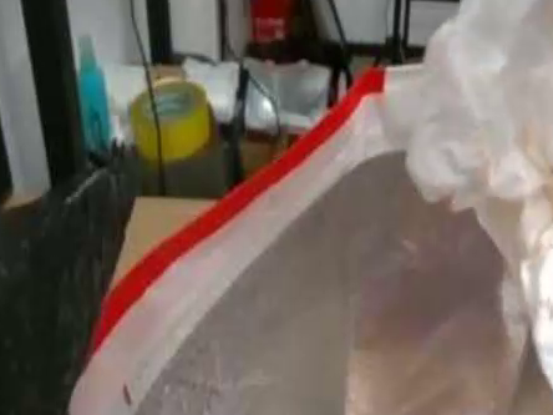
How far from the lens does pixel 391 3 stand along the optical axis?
2699 millimetres

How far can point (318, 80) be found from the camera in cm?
198.8

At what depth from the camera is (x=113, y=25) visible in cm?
124.0

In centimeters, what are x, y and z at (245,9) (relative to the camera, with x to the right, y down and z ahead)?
(-11.2, -56.8, 231.7)

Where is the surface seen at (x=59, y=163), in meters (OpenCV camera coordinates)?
(-0.295, -0.046, 0.865)

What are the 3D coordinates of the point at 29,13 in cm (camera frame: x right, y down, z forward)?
(-30.3, -18.1, 77.5)

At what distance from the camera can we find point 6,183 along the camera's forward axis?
70.6 centimetres

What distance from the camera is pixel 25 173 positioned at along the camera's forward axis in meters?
0.95

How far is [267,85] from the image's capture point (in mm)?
1888

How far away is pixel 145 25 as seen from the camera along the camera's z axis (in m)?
1.39

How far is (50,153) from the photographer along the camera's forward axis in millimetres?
860

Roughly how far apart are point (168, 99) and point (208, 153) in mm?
98

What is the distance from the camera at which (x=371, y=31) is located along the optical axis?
2.76 meters
